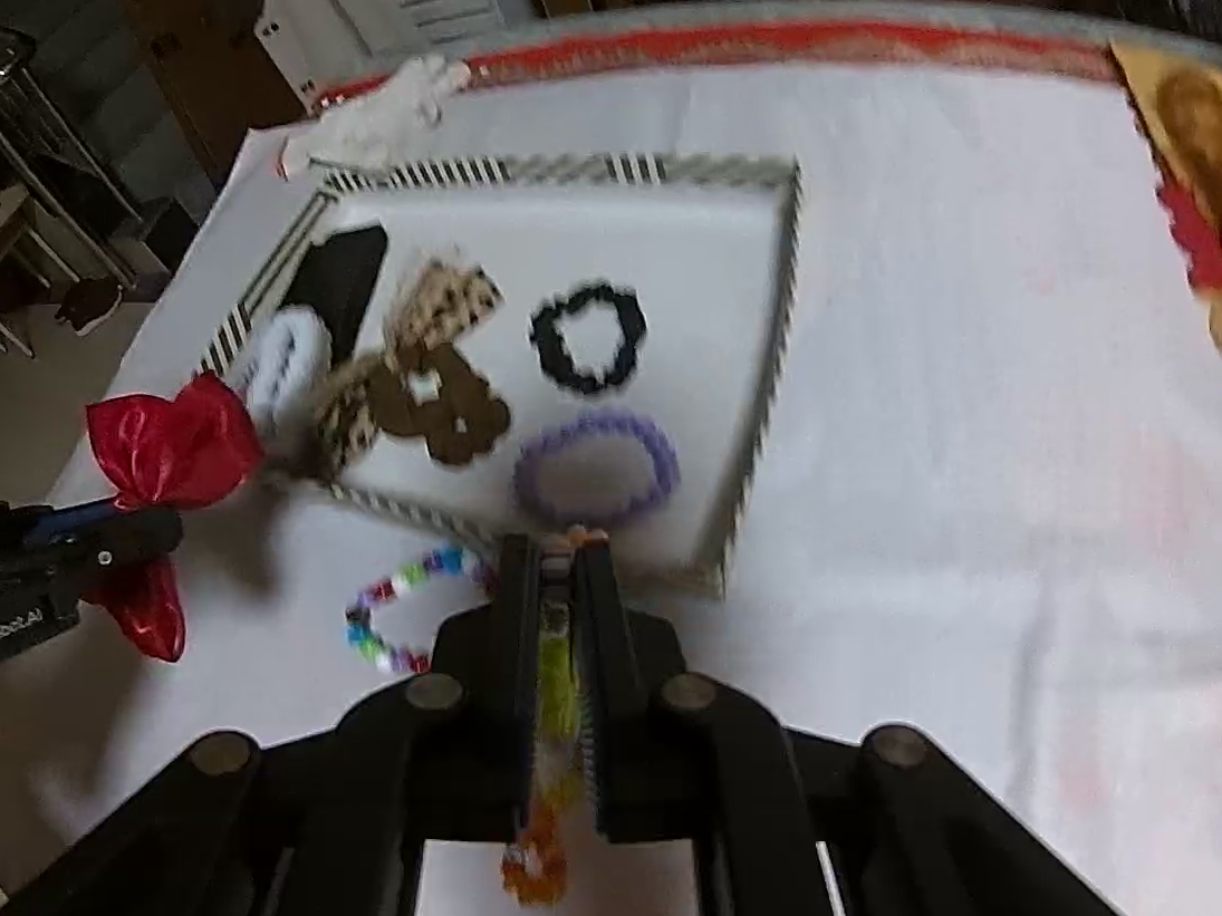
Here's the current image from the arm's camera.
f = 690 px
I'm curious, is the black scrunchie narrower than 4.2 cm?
No
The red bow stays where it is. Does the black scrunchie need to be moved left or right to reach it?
left
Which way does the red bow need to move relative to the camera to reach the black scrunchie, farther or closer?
farther
